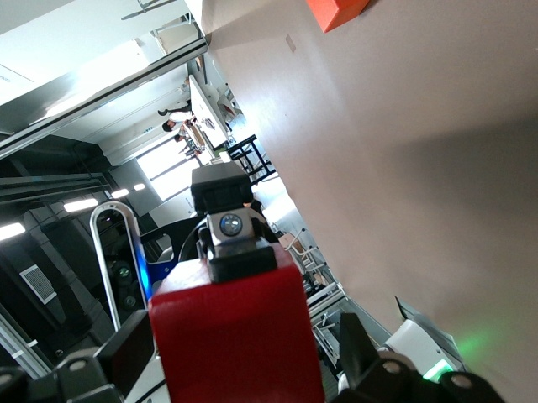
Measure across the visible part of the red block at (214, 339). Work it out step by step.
True span ≈ 6.8 cm
Edge pixels: (159, 350), (310, 321)
Span in pixels = √((310 - 159)² + (350 - 321)²) = 154 px
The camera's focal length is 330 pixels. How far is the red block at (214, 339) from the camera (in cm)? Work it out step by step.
Depth = focal length × true span / span in pixels = 330 × 6.8 / 154 = 14.6 cm
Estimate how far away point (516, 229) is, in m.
0.338
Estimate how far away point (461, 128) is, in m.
0.333
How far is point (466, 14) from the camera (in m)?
0.267
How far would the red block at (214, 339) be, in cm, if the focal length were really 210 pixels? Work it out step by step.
Depth = focal length × true span / span in pixels = 210 × 6.8 / 154 = 9.3 cm
